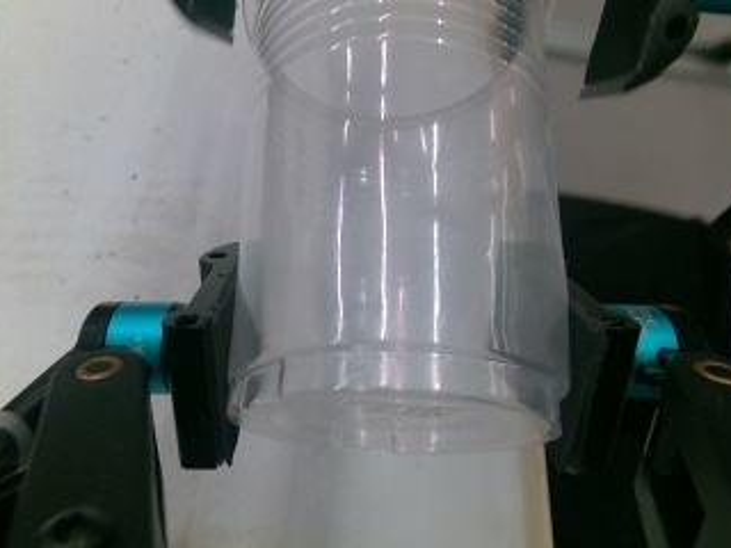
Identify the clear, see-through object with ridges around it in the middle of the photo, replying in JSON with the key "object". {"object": "plastic cup"}
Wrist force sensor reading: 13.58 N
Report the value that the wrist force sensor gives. The wrist force sensor reads 13.58 N.
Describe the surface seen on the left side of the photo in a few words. a plain whitish surface with small dark marks
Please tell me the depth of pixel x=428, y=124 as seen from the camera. Around 8.3cm
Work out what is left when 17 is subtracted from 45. 28
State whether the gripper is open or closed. partly open, with its jaws apart
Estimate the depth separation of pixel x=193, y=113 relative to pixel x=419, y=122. Around 19.6cm
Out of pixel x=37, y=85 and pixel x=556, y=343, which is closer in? Pixel x=556, y=343
